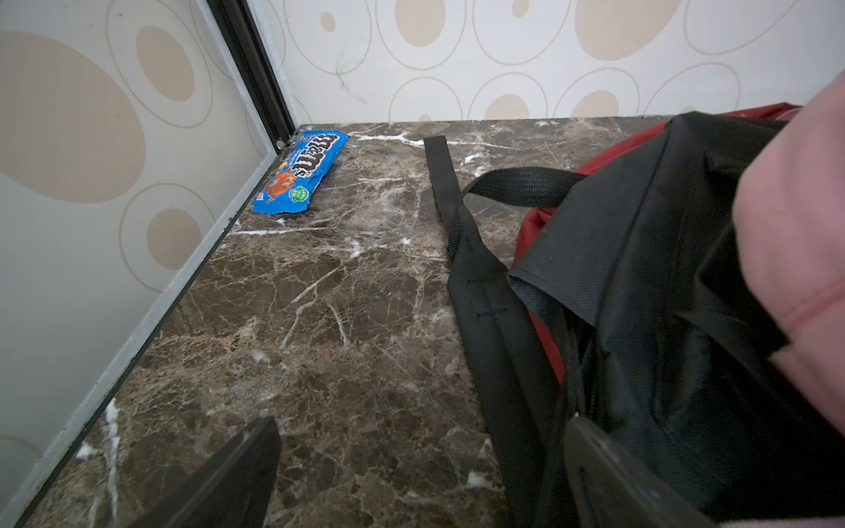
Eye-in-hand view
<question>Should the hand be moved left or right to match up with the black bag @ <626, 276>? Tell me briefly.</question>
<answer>Easy: right.</answer>
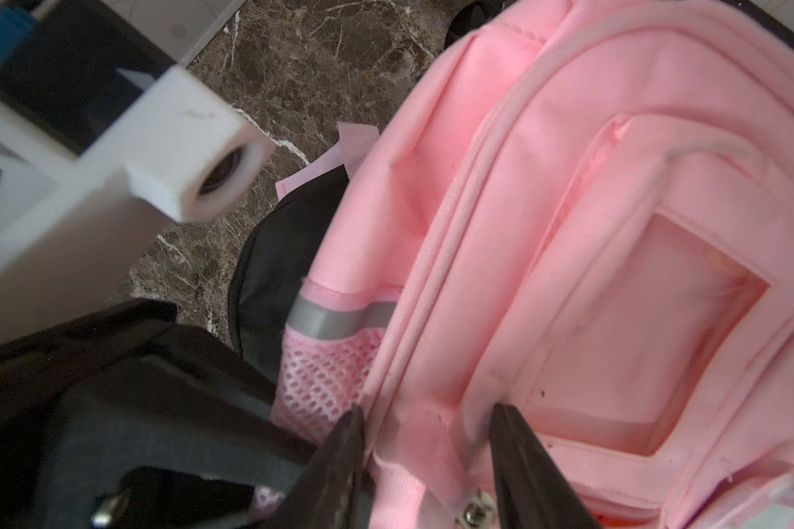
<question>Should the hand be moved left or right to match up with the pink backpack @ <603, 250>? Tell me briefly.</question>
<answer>Easy: right.</answer>
